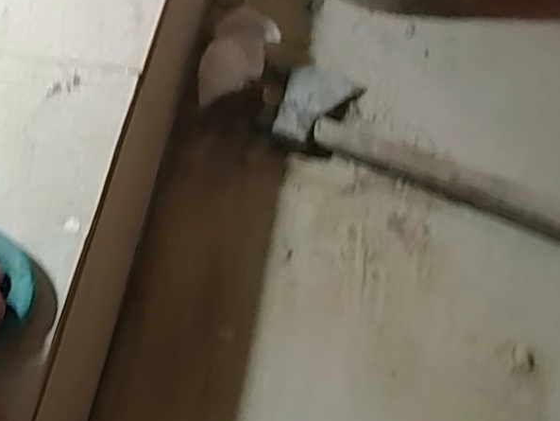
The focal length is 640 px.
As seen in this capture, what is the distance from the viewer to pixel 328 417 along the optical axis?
0.51 m

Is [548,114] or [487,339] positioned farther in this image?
[548,114]

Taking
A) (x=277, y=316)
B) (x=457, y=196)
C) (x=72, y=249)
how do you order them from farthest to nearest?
(x=457, y=196), (x=277, y=316), (x=72, y=249)

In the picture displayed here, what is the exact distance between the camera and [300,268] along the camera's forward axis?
1.866ft

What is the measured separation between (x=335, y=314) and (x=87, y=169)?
241 millimetres

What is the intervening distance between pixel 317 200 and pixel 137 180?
0.553 feet

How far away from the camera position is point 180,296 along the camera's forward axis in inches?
22.04

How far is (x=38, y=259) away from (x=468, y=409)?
34.7 cm

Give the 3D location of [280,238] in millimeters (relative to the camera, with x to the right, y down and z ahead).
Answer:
(-1, 26, 580)

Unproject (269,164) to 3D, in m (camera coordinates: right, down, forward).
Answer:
(-0.011, -0.045, 0.618)

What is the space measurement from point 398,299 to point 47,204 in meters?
0.30

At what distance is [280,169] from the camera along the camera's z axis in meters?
0.62

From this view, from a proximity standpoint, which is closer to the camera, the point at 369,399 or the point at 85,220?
the point at 85,220

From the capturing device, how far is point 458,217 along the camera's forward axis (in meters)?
0.60

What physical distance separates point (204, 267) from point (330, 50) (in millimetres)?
284

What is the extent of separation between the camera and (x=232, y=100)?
64.1 cm

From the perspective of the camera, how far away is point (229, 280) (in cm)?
56.3

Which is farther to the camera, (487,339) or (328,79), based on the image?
(328,79)

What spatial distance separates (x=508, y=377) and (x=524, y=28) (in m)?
0.39

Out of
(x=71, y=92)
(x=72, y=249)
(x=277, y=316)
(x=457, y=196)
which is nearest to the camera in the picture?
(x=72, y=249)

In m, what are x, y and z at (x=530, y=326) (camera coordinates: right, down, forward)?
(0.209, 0.097, 0.551)

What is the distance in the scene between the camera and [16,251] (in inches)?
16.37

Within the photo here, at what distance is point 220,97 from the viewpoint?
63.8 centimetres
